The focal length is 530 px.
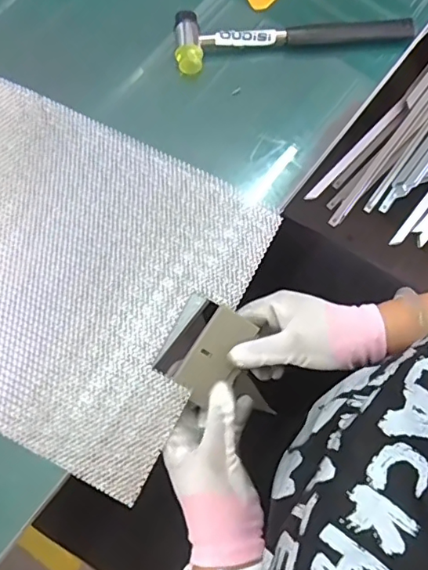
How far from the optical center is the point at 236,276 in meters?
0.470

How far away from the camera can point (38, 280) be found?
472 millimetres

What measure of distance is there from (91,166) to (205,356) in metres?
0.206

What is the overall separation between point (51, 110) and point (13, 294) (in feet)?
0.581

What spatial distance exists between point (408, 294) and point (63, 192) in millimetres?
326

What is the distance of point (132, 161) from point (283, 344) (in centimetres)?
21.8

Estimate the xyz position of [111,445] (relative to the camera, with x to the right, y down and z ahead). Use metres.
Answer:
(-0.083, 0.130, 0.439)

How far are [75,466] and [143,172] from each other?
10.15 inches

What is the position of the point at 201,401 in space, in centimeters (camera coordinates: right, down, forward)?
(-1.1, 10.0, 46.3)

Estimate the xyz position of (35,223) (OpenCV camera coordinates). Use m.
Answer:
(-0.162, -0.057, 0.486)

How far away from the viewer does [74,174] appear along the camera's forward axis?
49.4 centimetres

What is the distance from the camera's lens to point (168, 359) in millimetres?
458

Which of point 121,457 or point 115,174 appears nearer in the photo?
point 121,457

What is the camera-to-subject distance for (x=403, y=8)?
1.980ft

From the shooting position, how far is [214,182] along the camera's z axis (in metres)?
0.484

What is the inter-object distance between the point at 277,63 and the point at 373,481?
43.7cm

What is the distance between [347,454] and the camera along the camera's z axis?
302 millimetres

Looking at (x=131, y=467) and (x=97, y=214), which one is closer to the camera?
(x=131, y=467)

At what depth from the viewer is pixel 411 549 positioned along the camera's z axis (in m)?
0.253

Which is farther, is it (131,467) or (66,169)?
(66,169)

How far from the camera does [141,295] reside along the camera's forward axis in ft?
1.529
